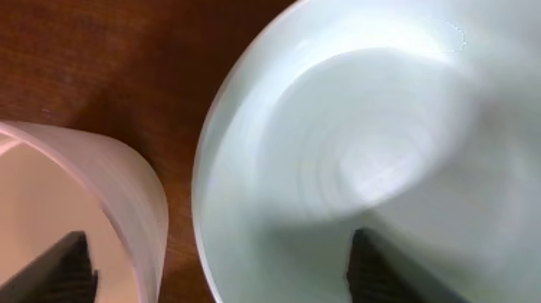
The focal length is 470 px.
1. Determine the axial distance between the fingertips and the bowl located at (436, 115). Give it in centimetres. A rough figure will do.
7
2. Which way must you shift to be aligned with the bowl located at (436, 115): left or right?
right
